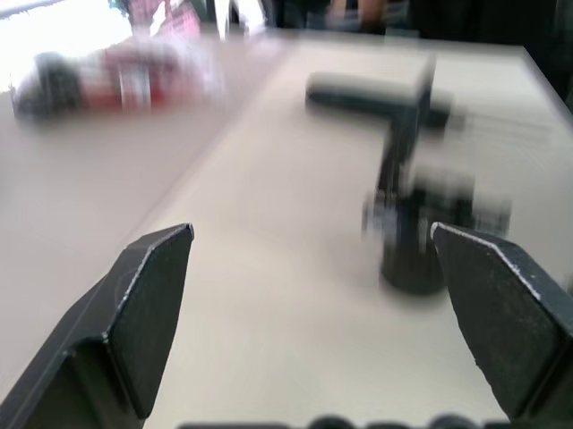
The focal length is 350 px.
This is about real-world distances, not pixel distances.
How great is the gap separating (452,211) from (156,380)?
0.159 metres

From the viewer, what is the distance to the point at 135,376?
64 mm

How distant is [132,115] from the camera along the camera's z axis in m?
0.399

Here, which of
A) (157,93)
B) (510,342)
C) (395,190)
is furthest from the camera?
(157,93)

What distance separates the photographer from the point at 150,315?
0.070 m

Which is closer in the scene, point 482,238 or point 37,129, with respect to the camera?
point 482,238

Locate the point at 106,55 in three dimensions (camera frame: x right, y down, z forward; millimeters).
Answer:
(-209, -184, 405)

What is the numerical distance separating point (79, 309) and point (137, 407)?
2.2 cm

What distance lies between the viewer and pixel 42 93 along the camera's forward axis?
1.215 ft

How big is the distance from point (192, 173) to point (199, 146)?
1.86 inches

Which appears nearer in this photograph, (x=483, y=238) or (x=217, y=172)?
(x=483, y=238)

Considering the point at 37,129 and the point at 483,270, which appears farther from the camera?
the point at 37,129

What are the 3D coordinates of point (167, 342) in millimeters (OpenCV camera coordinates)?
(-26, 29, 78)

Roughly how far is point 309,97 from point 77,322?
1.333 feet

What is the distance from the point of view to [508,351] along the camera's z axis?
6.9 cm

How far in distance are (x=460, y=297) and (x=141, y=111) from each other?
1.338 feet

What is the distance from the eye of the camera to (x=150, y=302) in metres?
0.070

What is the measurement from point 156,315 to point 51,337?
1.9 cm

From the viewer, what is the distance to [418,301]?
8.51 inches

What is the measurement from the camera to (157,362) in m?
0.073

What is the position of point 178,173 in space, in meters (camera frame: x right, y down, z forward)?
(-0.097, -0.036, 0.319)

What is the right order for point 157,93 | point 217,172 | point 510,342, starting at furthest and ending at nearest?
point 157,93
point 217,172
point 510,342

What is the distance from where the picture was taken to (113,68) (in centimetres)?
39.7
